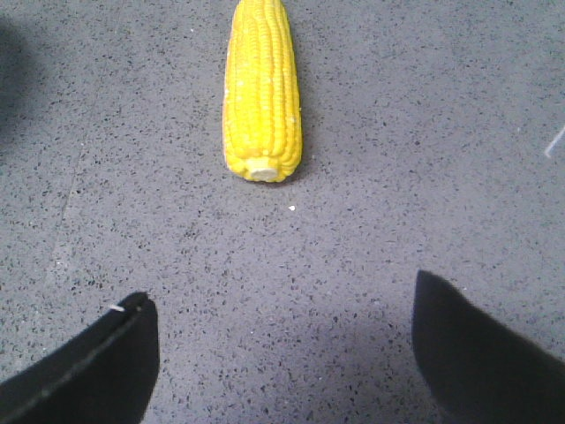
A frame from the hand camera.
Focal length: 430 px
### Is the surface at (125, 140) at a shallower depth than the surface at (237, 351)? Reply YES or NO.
NO

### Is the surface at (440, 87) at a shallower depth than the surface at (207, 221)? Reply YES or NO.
NO

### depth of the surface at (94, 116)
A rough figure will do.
322 millimeters from the camera.

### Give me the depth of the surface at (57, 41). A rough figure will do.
358 millimeters, roughly.

